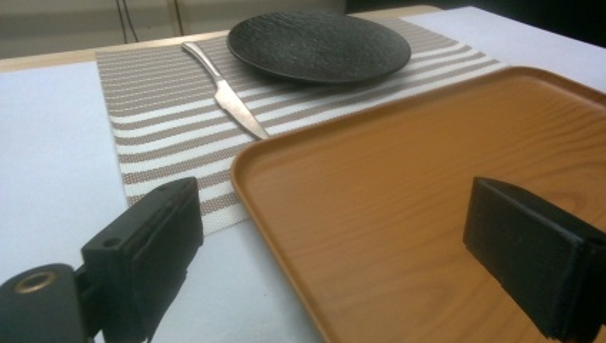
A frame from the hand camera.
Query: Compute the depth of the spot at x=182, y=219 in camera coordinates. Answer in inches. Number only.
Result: 3.2
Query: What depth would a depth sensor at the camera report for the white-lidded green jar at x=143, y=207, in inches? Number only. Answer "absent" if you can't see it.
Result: absent
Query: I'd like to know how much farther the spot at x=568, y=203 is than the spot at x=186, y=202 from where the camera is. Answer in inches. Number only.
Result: 5.1
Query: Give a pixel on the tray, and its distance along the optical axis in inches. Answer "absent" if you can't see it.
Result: x=399, y=215, 7.8 inches
